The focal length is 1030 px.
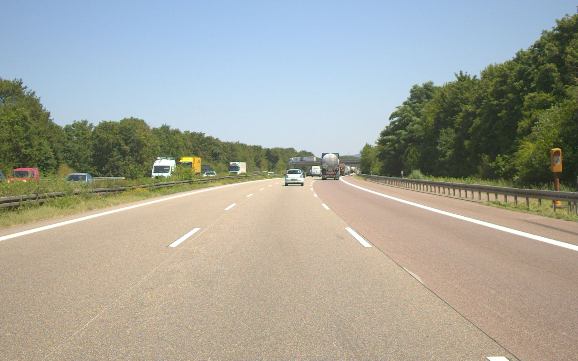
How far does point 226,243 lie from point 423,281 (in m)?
7.22

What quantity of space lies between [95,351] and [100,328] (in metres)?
1.26

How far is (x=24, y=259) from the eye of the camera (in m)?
17.1

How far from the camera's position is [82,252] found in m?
18.5

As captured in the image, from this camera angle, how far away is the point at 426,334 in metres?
9.45

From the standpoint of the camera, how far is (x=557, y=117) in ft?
191

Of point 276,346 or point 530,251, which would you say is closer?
point 276,346

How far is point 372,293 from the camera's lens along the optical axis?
41.1ft

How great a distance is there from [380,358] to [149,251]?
35.8 ft

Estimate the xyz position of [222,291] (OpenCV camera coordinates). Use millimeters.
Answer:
(-793, 1404, 12728)

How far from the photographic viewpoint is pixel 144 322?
10113 millimetres

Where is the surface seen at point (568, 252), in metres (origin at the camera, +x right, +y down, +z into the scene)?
(5.16, 1.37, 18.90)

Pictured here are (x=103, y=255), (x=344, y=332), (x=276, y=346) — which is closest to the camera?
(x=276, y=346)

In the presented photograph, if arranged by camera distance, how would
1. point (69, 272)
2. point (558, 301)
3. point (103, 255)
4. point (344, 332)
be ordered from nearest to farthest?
point (344, 332), point (558, 301), point (69, 272), point (103, 255)

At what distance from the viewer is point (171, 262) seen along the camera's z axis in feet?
54.1

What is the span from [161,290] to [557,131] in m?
47.8

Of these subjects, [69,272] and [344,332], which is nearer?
[344,332]

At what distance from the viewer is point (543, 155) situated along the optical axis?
188ft

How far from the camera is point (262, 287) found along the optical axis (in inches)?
519

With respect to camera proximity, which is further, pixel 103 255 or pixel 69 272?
pixel 103 255

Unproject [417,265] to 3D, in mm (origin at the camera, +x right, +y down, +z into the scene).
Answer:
(2041, 1373, 16137)

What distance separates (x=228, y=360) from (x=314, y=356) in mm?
701

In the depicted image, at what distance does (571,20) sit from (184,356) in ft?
223
